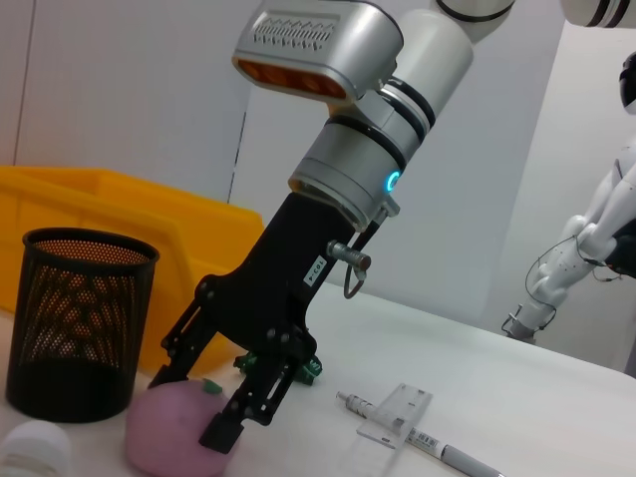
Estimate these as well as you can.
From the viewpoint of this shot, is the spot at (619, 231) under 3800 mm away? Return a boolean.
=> true
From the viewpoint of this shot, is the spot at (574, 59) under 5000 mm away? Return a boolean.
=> true
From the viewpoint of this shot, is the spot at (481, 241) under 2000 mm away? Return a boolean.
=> true
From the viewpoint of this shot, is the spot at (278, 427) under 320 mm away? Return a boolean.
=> false
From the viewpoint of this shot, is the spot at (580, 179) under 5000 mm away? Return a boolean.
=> true
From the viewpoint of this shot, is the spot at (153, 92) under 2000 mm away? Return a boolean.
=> true
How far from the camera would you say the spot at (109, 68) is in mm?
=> about 614 mm
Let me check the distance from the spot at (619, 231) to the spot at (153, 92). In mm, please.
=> about 1633 mm
